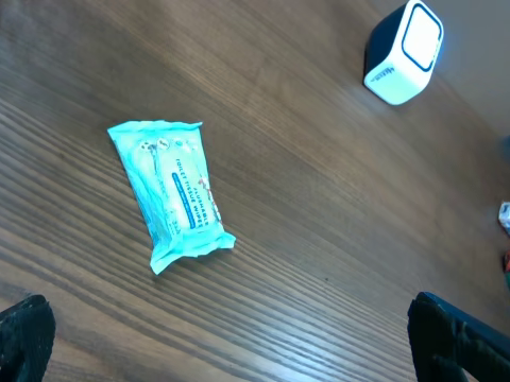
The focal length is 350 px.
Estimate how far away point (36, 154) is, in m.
0.260
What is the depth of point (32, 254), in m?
0.243
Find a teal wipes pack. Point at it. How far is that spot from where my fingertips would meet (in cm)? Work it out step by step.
Where the fingertips would meet: at (229, 313), depth ≈ 9.5 cm
Teal wipes pack: at (159, 146), depth ≈ 28.4 cm
Forward = object depth - fingertip depth = 28.4 - 9.5 = 18.9 cm
Right of the fingertips ≈ -5.9 cm
Down from the fingertips ≈ -7.1 cm
Total distance = √(forward² + right² + down²) = √(18.9² + (-5.9)² + (-7.1)²) = 21.0 cm
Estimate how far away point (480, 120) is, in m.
0.733
